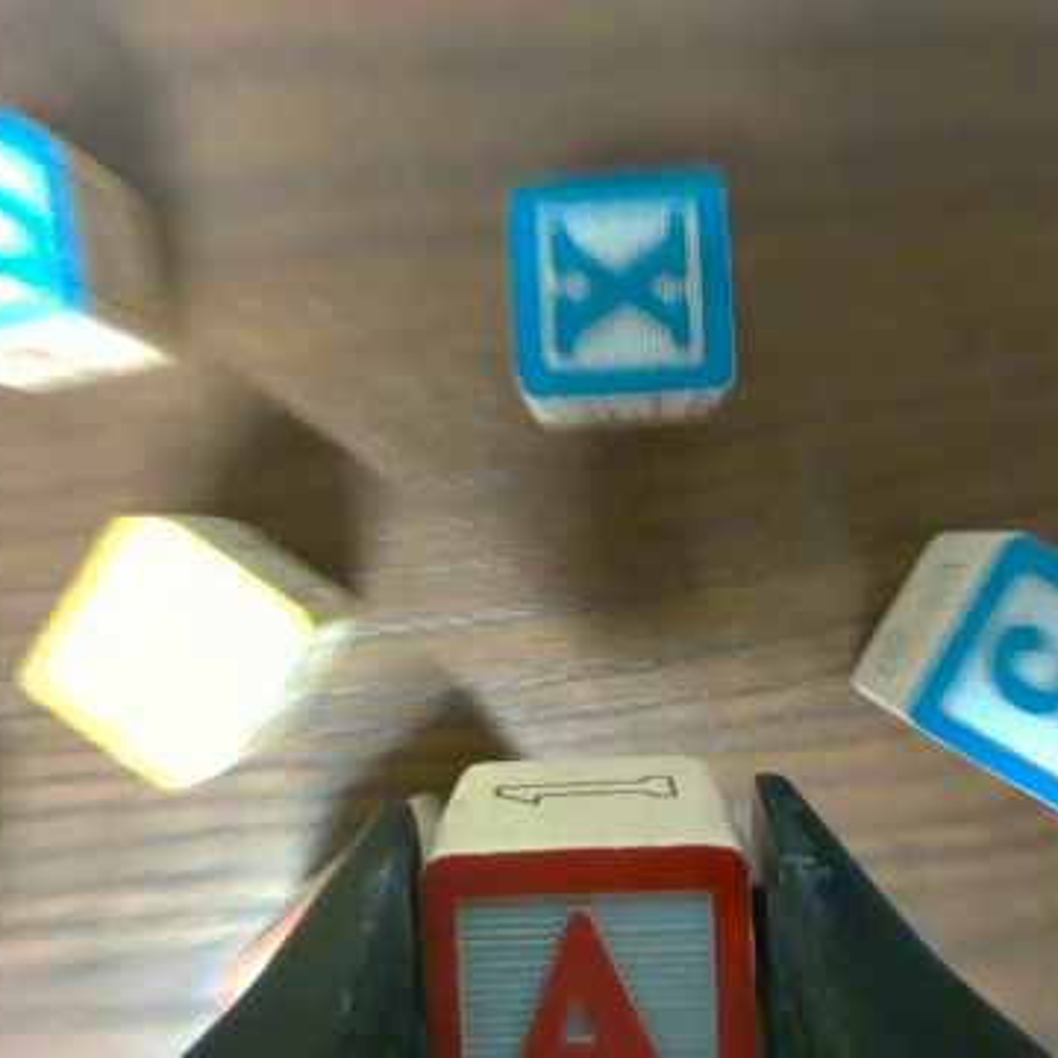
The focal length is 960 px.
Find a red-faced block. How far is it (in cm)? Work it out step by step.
Location: (589, 944)
Edge pixels: (424, 908), (747, 908)
Apparent span = 747 - 424 = 323 px
Actual span ≈ 2.6 cm
Depth = focal length × actual span / apparent span = 960 × 2.6 / 323 = 7.7 cm
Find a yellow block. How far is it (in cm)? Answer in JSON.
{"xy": [177, 645], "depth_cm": 13.6}
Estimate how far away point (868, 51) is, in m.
0.163
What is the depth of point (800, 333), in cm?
16.3
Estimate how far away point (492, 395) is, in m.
0.165
